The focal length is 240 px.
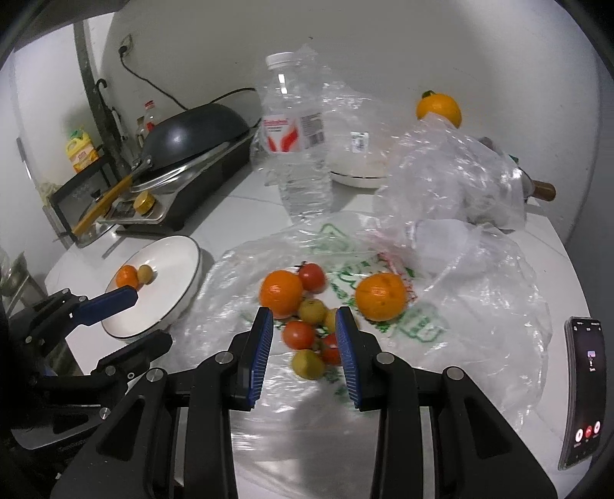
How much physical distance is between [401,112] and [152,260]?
1.977 ft

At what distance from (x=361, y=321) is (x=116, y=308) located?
210 millimetres

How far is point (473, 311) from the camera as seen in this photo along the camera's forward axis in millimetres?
171

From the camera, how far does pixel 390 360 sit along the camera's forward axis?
75mm

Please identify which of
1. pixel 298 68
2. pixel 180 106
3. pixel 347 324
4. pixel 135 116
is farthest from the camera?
pixel 135 116

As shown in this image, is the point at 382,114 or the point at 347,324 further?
the point at 382,114

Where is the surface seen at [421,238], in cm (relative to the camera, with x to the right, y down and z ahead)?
(9.9, -1.1, 18.1)

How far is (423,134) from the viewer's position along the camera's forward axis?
183 millimetres

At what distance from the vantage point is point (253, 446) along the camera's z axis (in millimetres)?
133

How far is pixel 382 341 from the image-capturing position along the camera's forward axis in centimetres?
18.5

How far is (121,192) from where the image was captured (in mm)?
394

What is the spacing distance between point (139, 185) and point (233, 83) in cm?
40.2

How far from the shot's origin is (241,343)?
9.0cm

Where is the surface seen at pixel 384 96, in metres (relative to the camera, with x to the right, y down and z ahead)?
(0.192, -0.364, 0.449)

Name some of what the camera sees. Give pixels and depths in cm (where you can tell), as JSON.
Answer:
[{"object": "flattened plastic bag", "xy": [422, 319], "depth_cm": 18.7}, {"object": "phone", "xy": [583, 384]}, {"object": "water bottle", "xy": [296, 134]}, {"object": "bowl", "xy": [357, 174], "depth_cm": 33.7}]

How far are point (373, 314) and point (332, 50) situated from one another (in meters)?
0.571

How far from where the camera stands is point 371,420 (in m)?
0.136

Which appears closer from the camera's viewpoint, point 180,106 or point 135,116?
point 180,106
